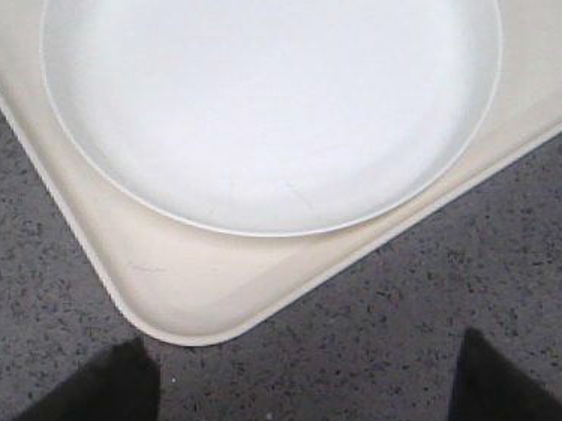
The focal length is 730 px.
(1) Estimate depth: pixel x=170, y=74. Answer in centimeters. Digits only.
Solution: 31.2
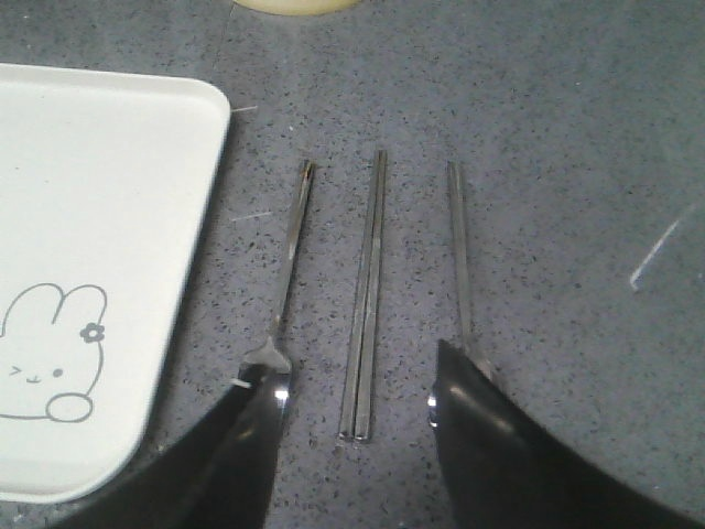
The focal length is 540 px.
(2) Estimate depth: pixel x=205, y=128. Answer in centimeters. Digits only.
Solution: 35.6
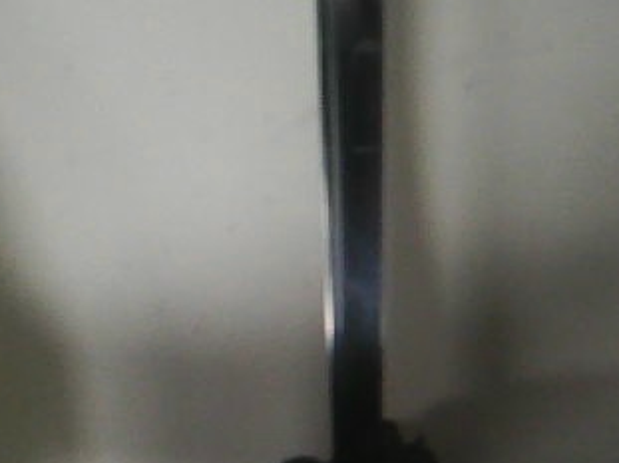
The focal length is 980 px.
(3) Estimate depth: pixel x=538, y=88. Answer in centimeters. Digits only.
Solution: 11.5
